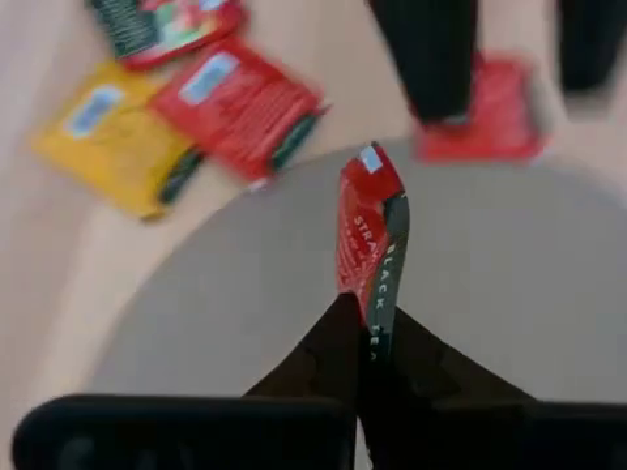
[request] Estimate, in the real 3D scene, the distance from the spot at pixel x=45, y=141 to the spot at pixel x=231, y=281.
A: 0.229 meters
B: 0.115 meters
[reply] B
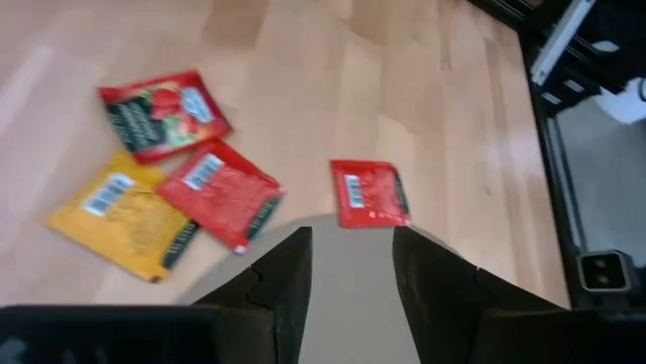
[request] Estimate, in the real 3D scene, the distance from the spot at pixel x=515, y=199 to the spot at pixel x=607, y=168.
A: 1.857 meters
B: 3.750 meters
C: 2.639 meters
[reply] C
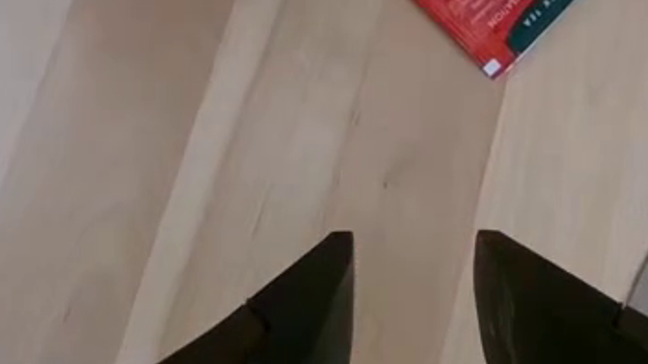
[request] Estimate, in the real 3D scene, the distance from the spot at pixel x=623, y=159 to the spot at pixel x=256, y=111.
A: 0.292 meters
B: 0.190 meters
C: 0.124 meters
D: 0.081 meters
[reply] C
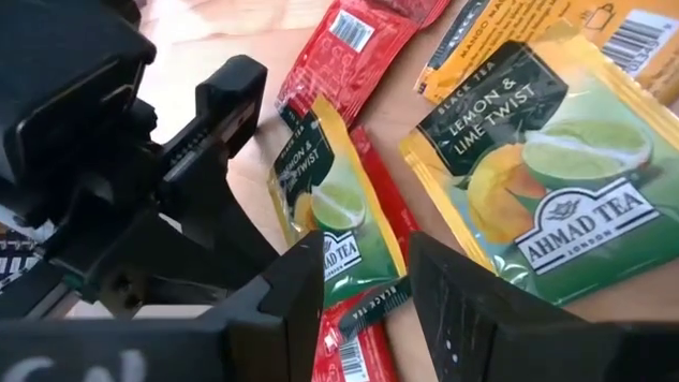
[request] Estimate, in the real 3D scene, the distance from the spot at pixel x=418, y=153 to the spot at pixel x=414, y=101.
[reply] 0.026 meters
